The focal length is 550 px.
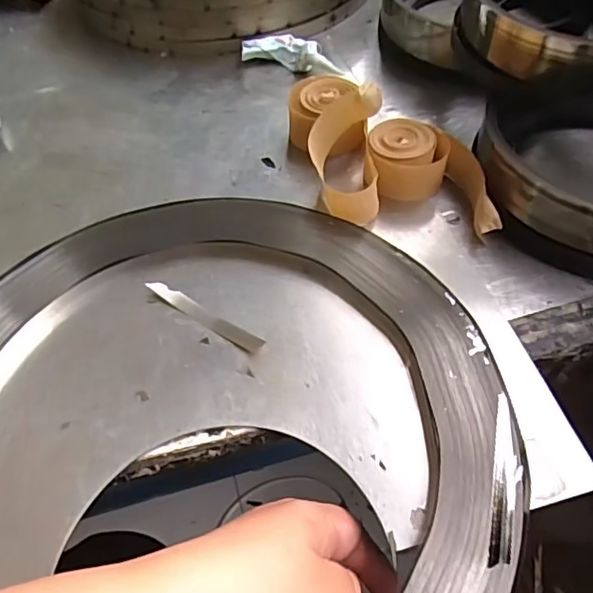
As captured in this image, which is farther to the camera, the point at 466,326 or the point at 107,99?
the point at 107,99

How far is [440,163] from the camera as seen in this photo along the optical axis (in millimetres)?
375

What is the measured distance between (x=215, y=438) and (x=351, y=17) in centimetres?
43.8

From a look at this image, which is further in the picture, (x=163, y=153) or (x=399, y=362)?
(x=163, y=153)

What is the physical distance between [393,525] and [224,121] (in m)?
0.33

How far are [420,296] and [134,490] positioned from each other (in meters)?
0.37

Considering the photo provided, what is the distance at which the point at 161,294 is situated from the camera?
33.1cm

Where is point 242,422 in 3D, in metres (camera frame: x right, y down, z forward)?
(-0.029, 0.066, 0.288)

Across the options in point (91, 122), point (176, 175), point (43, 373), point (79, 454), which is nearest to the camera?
point (79, 454)

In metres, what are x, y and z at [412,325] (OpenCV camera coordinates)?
(0.065, 0.016, 0.305)

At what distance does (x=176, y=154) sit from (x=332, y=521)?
11.41 inches

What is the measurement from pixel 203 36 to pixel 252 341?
318 mm

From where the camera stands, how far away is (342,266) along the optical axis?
337mm

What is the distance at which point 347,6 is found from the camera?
1.740 ft

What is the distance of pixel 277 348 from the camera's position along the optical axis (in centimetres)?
31.1

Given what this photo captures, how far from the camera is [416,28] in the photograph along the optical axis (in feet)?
1.56

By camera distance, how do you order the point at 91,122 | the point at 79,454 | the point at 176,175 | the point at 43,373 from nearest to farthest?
the point at 79,454, the point at 43,373, the point at 176,175, the point at 91,122

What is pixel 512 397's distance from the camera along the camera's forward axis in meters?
0.28

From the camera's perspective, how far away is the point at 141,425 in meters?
0.29

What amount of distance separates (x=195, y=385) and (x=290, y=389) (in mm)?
52

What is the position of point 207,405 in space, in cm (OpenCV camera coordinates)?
(-4.8, 5.9, 29.5)

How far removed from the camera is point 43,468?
0.27m

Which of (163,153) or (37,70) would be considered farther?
(37,70)
